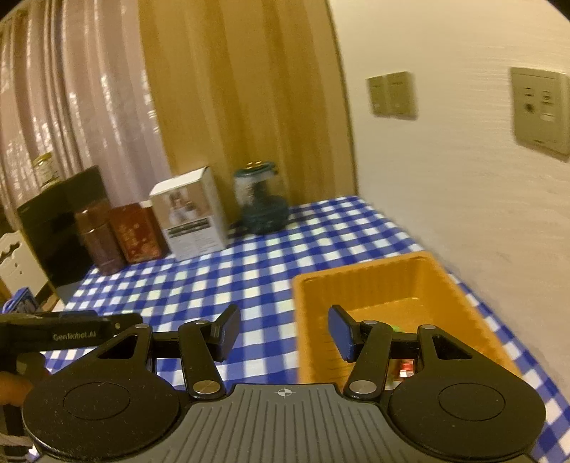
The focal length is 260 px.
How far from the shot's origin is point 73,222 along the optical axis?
72.1 centimetres

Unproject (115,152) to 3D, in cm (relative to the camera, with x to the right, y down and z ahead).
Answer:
(-101.1, -56.2, 130.4)

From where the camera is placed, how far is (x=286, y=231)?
650 millimetres

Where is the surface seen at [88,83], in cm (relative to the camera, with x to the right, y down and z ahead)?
(-118.2, -98.3, 105.5)

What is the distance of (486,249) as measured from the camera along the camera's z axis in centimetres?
30.4

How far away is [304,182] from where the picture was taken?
73.3 cm

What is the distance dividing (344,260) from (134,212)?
0.50m

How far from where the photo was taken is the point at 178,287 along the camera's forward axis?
0.53 metres

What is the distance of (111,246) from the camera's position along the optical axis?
0.61m

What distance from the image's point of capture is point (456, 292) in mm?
276

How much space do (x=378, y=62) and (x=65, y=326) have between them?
63.3cm

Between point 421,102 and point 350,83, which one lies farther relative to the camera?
point 350,83

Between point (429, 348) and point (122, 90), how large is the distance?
1.73m

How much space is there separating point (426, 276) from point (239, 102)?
1.893 feet

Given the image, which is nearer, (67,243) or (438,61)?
(438,61)

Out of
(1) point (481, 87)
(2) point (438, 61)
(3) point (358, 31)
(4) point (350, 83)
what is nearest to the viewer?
(1) point (481, 87)

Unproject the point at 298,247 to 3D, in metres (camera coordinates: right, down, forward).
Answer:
(0.032, 0.003, 0.572)

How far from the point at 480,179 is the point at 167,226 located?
0.62m

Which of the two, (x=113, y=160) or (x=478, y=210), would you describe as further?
(x=113, y=160)

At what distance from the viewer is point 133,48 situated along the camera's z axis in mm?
1029

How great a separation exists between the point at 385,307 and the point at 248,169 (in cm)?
41.7

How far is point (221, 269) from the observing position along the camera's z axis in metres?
0.56

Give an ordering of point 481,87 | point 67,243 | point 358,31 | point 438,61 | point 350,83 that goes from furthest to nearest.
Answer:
1. point 67,243
2. point 350,83
3. point 358,31
4. point 438,61
5. point 481,87
